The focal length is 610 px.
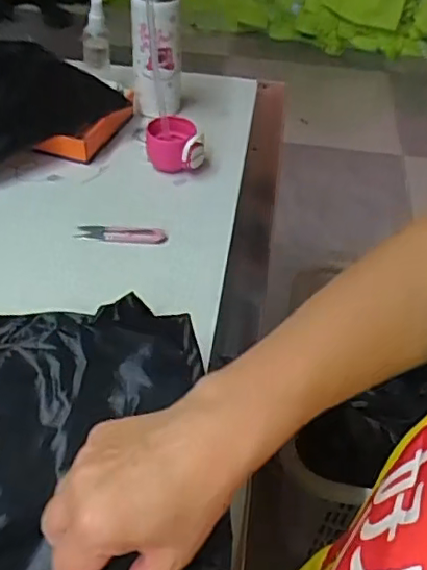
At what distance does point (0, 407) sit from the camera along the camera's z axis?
465 mm

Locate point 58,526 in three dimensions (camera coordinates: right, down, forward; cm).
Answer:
(-7.8, 12.3, 29.8)

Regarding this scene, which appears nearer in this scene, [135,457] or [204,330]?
[135,457]

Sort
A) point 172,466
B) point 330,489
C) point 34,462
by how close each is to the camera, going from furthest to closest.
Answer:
point 330,489 → point 34,462 → point 172,466

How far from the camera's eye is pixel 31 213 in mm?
716

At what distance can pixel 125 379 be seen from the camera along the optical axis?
1.540ft

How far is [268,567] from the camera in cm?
111.7

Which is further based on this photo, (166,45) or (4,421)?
(166,45)

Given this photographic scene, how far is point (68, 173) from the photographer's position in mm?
803

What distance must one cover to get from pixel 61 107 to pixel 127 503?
772 millimetres

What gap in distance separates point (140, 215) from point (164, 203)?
44 mm

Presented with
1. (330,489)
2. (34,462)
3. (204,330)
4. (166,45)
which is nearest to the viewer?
(34,462)

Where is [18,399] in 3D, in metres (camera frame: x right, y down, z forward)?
(-0.153, 0.090, 0.464)

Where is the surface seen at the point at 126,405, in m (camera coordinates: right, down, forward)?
(-0.066, 0.092, 0.455)

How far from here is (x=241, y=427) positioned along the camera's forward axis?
0.960ft

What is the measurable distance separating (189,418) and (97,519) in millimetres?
64

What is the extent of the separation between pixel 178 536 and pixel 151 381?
0.195 meters

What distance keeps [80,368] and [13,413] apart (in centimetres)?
6.2

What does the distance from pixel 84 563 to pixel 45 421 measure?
0.628ft

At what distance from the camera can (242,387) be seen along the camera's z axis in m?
0.302

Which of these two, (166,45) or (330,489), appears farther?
(330,489)

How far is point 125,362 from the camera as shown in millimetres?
479

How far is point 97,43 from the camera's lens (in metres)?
0.938
